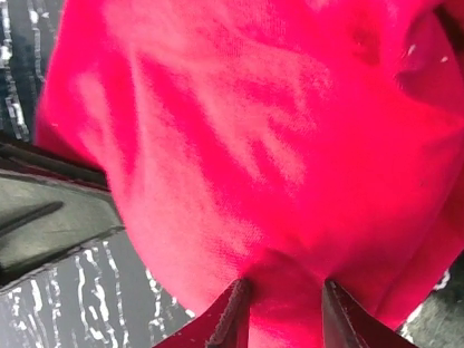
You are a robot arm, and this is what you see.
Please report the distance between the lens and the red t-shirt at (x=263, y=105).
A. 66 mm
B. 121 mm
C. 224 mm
B
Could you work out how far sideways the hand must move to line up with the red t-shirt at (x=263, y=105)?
left: 5 mm
